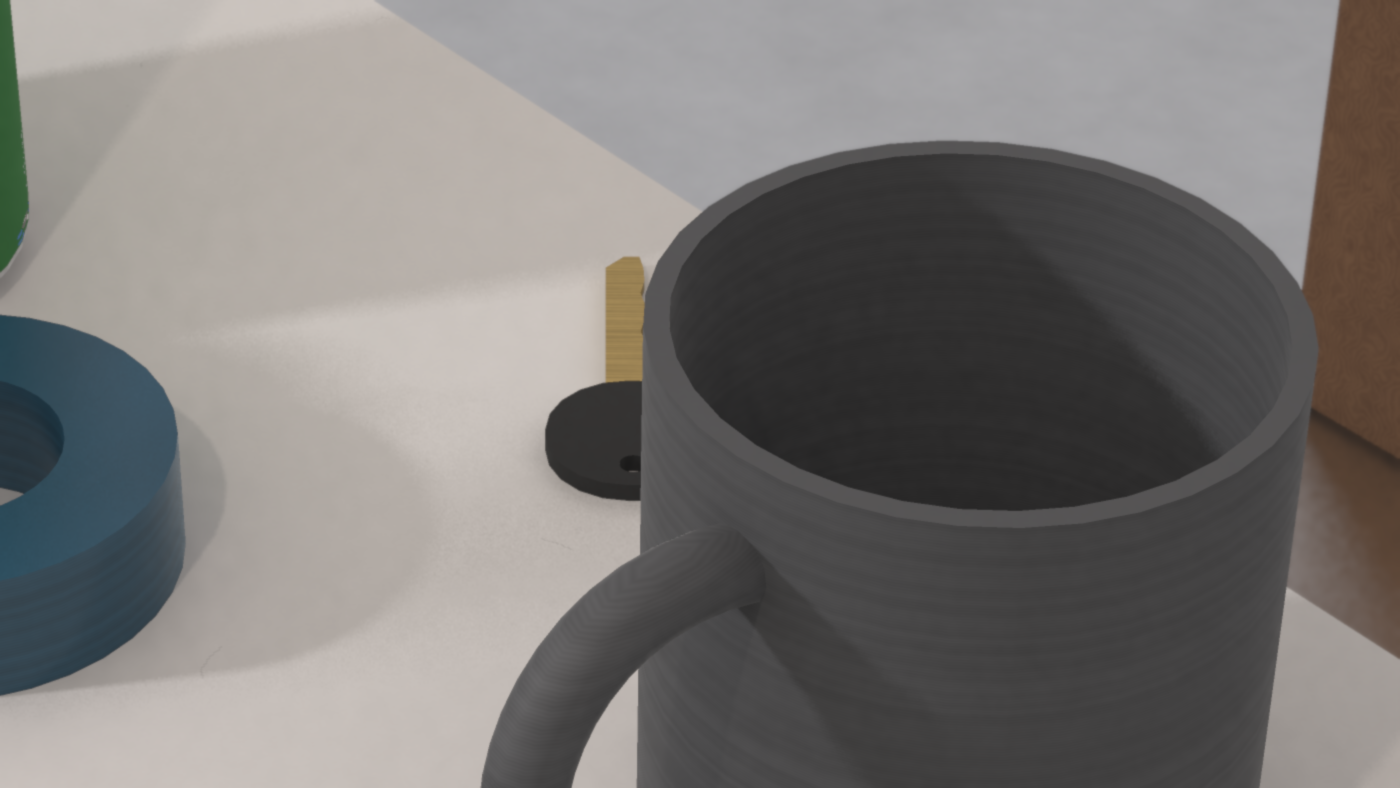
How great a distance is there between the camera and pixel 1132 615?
17.53 inches

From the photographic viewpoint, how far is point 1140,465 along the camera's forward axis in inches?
20.11

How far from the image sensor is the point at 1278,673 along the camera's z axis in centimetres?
53.9

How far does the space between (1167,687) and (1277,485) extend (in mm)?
26

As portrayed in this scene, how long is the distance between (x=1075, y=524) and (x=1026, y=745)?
0.103 ft

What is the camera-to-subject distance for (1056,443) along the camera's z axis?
1.696ft

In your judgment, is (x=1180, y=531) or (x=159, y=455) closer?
(x=1180, y=531)

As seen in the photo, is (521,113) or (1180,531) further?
(521,113)

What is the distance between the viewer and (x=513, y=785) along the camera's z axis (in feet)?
1.438

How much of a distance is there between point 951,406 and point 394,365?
0.108 m

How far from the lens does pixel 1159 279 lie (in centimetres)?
49.4

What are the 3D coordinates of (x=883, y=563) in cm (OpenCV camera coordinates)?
(2.0, 1.9, 43.9)

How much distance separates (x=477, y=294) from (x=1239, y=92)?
1.826m

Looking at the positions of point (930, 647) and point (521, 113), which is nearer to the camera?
point (930, 647)

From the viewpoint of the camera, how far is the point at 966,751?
453 mm

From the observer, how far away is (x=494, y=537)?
55.9 cm

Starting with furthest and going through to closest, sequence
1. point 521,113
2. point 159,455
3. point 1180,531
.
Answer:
point 521,113
point 159,455
point 1180,531

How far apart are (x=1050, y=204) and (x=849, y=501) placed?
0.074m

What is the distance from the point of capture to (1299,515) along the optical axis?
2057 mm

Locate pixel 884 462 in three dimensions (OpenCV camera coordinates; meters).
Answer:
(0.024, 0.009, 0.522)

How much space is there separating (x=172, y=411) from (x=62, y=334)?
0.025 m

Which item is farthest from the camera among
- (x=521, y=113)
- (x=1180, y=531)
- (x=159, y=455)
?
(x=521, y=113)

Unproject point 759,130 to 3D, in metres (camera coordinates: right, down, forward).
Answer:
(0.035, -0.154, 2.346)
